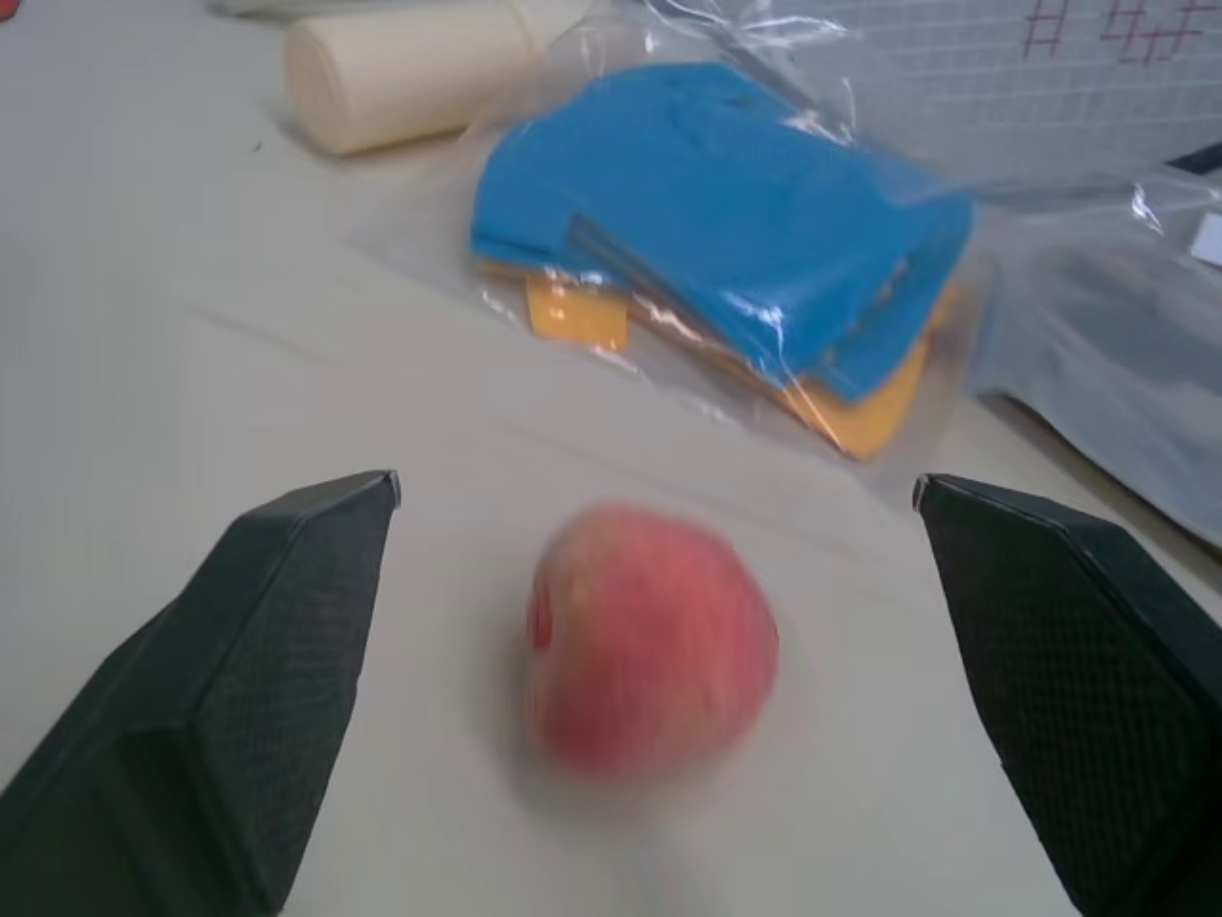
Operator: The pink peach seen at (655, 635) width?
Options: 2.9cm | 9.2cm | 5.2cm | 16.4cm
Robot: 5.2cm
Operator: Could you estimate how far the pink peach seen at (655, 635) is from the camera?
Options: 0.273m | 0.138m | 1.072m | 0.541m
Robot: 0.138m
